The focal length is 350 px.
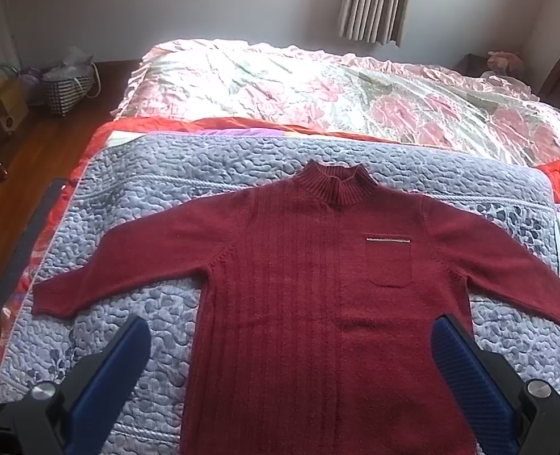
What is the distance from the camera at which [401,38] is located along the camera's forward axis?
176.8 cm

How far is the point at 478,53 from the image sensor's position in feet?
5.82

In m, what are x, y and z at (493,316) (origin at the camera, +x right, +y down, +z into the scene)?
(0.398, 0.169, 0.549)

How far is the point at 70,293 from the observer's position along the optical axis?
625 mm

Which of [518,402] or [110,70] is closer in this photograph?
[518,402]

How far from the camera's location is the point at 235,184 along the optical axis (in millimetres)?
713

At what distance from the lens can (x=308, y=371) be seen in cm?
50.1

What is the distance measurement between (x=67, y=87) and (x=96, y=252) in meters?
1.81

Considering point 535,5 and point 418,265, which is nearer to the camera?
point 418,265

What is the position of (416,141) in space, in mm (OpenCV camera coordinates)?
(487, -307, 1157)

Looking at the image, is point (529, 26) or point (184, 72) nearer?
point (184, 72)

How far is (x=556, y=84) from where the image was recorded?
128.8cm

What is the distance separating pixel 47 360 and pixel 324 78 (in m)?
1.35

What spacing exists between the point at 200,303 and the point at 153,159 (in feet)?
1.21

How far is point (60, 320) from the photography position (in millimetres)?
595

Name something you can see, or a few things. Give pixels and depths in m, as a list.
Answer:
- bed [404, 98]: 1.294 m
- flat red sweater [319, 314]: 0.560 m

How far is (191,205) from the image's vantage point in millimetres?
670

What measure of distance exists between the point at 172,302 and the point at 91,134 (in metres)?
1.74
